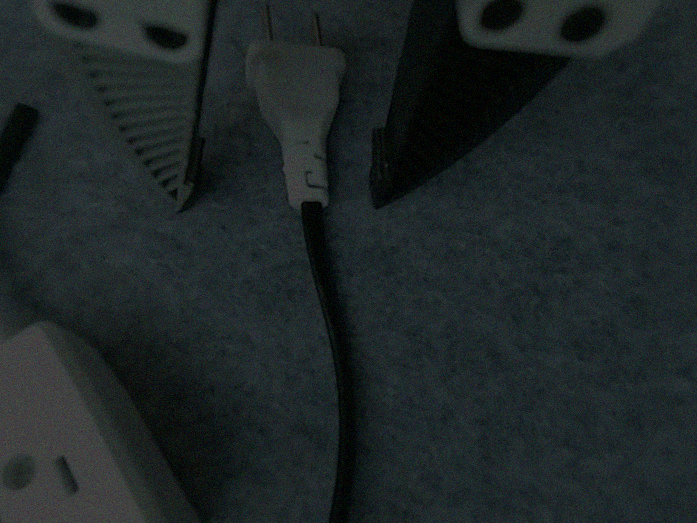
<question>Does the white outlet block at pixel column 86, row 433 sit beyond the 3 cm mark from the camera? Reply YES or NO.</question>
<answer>YES</answer>
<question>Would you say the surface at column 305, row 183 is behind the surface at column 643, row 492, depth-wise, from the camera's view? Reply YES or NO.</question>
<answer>YES</answer>
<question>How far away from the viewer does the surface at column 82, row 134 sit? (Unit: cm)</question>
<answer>9.5</answer>
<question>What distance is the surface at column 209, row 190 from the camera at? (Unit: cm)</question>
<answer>8.7</answer>
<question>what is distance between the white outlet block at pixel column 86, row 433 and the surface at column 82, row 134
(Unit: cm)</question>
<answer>5.9</answer>
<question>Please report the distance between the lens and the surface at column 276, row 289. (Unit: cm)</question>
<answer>7.7</answer>
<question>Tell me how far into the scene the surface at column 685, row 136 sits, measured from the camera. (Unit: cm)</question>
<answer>9.1</answer>
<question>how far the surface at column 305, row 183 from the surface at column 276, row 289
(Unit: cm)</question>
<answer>2.0</answer>
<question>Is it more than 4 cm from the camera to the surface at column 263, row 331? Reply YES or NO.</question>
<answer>YES</answer>
